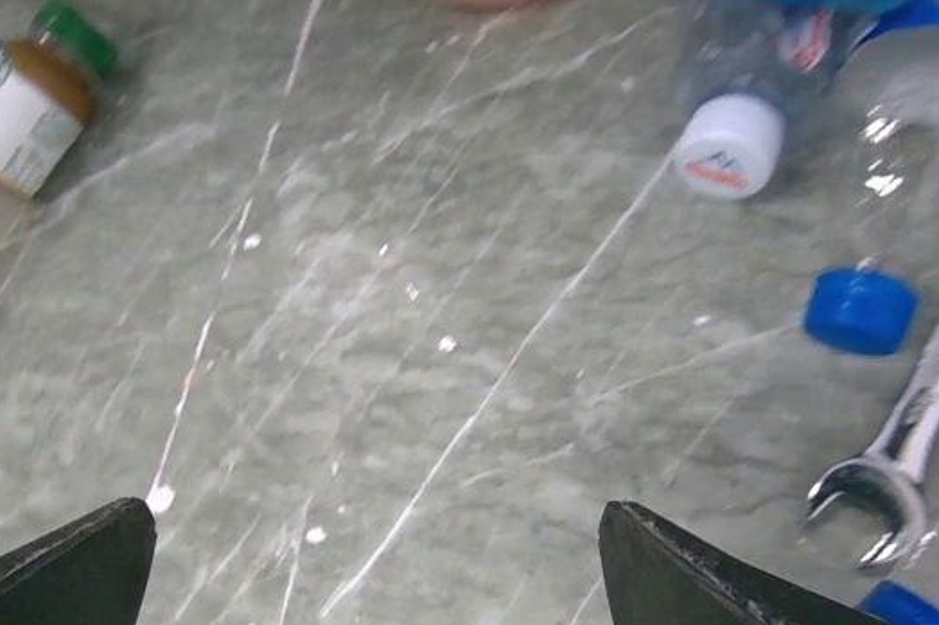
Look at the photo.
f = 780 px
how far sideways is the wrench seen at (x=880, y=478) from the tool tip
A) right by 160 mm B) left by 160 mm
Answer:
A
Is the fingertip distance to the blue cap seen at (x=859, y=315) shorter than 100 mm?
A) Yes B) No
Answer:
B
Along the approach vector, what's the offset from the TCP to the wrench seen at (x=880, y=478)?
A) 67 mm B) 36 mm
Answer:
A
